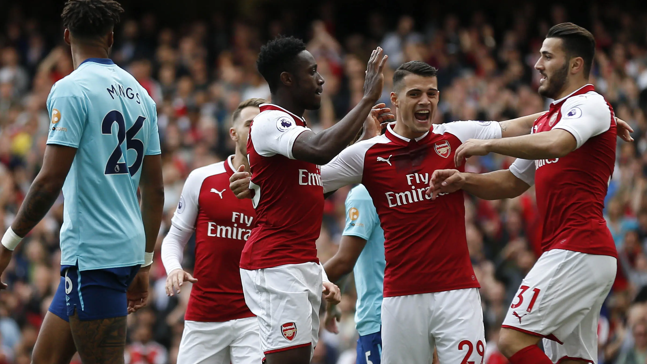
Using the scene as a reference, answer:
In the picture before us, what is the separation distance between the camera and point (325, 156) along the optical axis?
32.6 feet

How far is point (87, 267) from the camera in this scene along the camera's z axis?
9.67 metres

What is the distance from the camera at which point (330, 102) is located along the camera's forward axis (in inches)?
1184

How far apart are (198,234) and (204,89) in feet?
67.2

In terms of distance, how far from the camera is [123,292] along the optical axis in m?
10.1

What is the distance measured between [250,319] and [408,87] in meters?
2.63

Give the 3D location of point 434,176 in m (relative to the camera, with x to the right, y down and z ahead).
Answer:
(0.74, -0.04, 11.00)

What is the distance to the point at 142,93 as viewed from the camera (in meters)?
10.6

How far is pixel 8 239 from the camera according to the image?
9625 mm

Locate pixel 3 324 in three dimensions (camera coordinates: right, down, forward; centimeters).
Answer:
(-481, 215, 2499)

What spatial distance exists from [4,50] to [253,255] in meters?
27.2

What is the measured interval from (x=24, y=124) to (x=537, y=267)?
22594 millimetres

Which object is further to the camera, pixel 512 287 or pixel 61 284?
pixel 512 287

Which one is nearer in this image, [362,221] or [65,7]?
[65,7]

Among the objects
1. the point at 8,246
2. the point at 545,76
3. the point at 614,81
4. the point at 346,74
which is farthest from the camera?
the point at 346,74

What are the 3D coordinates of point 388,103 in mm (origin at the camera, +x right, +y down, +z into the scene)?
(1060, -1276, 27023)

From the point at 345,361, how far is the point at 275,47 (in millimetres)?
10381

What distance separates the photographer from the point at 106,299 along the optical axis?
32.0 feet

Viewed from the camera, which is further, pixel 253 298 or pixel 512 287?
pixel 512 287

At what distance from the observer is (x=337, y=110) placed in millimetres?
30348

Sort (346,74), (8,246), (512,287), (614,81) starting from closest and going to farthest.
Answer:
(8,246), (512,287), (614,81), (346,74)

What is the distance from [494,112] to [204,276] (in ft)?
47.6

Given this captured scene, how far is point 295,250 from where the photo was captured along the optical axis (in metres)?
10.7
